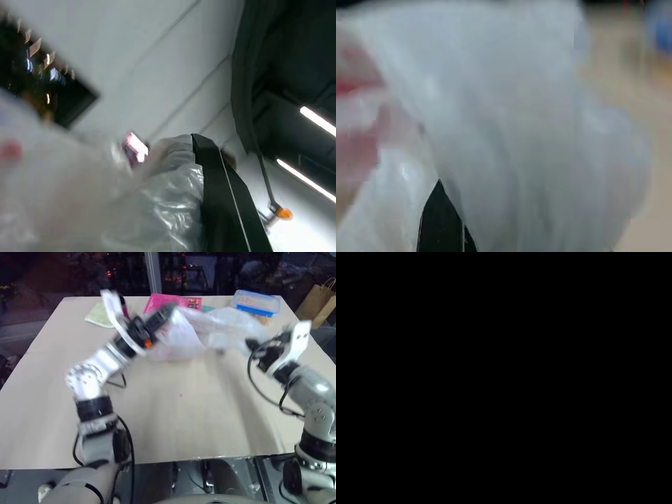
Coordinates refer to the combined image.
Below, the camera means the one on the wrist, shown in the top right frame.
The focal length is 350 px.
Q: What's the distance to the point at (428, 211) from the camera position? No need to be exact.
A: Close to 67 mm.
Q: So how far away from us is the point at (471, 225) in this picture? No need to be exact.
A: Roughly 68 mm.
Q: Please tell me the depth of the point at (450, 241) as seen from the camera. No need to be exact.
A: I'd say 63 mm.
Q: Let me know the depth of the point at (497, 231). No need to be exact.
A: Roughly 67 mm from the viewpoint.
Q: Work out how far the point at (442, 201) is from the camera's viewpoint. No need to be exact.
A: It's 68 mm away.
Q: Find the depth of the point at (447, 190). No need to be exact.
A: Approximately 70 mm.
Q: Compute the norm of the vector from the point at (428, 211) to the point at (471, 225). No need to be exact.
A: Estimated: 9 mm.
